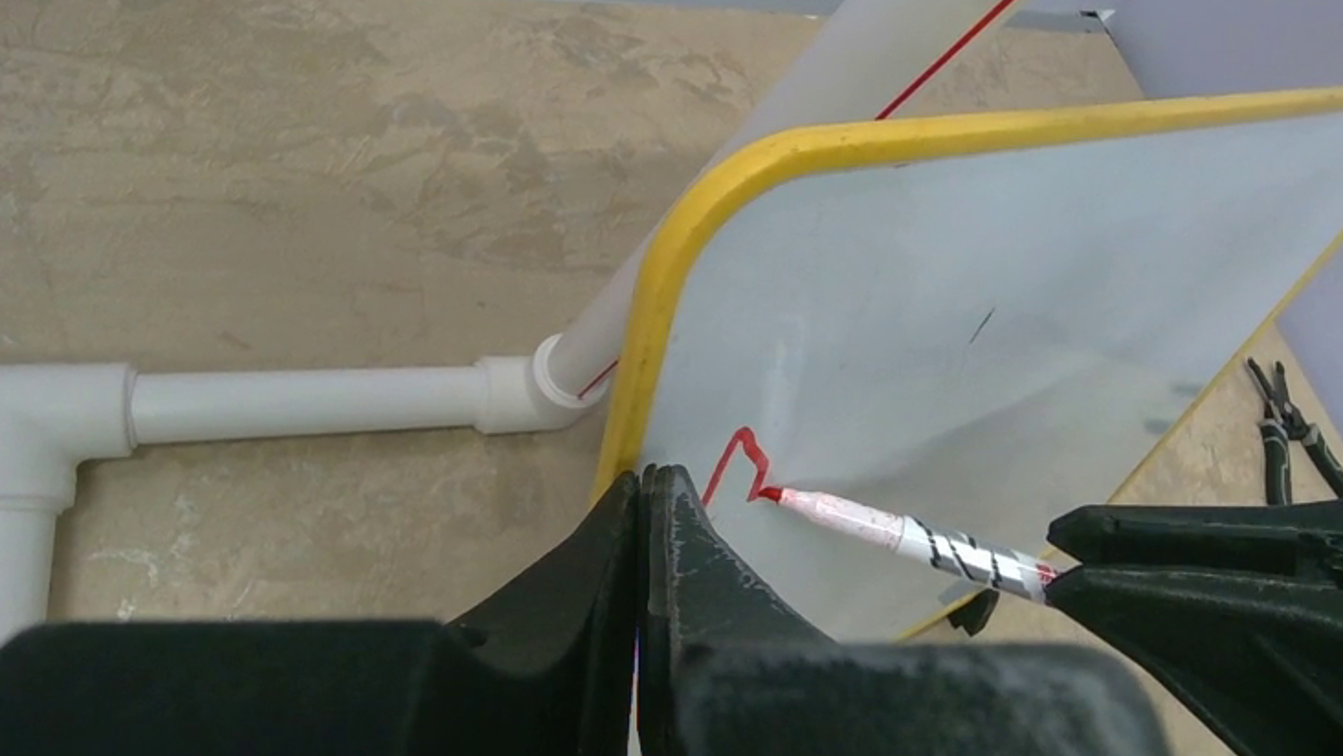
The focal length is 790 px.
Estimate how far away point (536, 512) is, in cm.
34.8
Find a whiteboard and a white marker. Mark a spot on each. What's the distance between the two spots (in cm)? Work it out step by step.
Whiteboard: at (962, 320), depth ~ 18.7 cm
White marker: at (945, 549), depth ~ 18.3 cm
Gap in the image plane ~ 5.4 cm
Depth gap = 18.7 - 18.3 = 0.4 cm
Total distance = sqrt(gap in the image plane**2 + depth gap**2) = sqrt(5.4**2 + 0.4**2) = 5.4 cm
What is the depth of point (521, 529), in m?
0.343
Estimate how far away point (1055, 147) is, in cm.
16.3
